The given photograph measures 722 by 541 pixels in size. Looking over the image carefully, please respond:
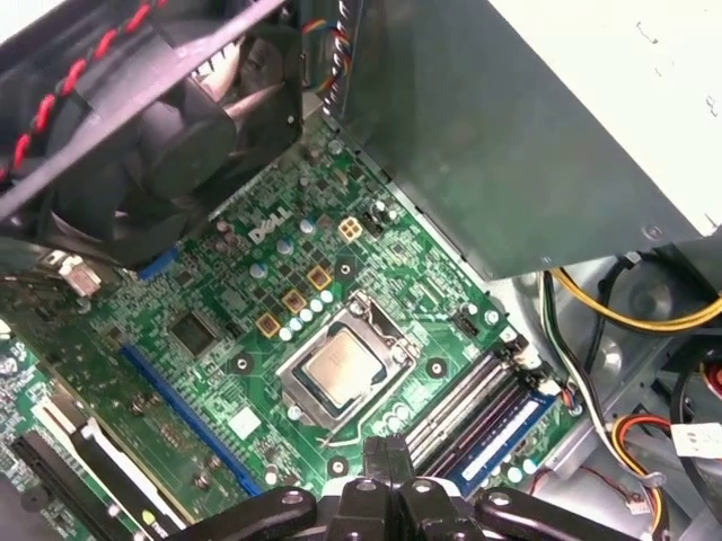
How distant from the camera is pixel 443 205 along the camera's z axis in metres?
0.238

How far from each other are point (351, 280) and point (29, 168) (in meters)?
0.167

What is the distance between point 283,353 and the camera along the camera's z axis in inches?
9.53

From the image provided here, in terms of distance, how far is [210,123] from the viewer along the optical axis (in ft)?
0.455

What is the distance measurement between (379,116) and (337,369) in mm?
132

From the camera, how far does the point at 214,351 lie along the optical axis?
0.238m

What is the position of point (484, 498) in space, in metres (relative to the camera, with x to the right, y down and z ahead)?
(0.028, 0.051, 0.102)

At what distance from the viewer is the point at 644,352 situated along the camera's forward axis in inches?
10.96

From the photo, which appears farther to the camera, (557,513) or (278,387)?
(278,387)

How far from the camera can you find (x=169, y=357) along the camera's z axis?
0.235 m

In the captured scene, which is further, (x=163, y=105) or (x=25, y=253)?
(x=25, y=253)

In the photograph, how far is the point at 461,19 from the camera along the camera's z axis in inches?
5.20

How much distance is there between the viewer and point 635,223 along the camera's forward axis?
0.136m

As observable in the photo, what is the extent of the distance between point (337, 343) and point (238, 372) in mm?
55

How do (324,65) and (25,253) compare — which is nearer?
(25,253)

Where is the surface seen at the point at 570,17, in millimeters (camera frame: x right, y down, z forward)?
(58, -71, 122)

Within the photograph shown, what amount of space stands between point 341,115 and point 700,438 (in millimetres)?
233

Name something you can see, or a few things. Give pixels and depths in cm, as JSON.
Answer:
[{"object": "cpu", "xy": [341, 363], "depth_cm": 24.1}, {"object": "motherboard", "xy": [216, 283], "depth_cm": 24.2}]
